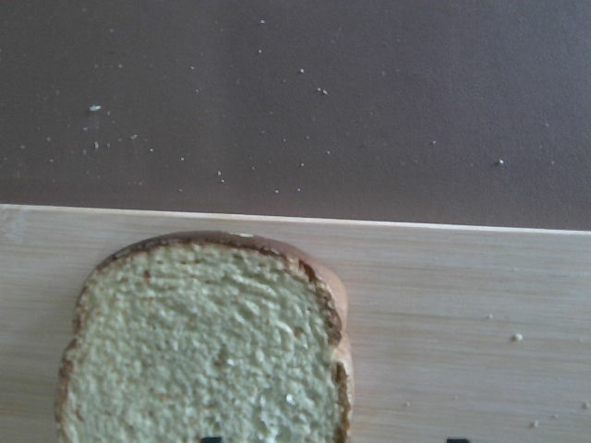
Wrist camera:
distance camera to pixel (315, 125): 18.8 cm
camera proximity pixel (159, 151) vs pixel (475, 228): Pixel (475, 228)
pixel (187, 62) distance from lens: 19.2 cm
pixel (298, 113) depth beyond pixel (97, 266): 2.7 cm
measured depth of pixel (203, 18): 19.1 cm
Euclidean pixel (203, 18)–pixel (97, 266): 11.7 cm
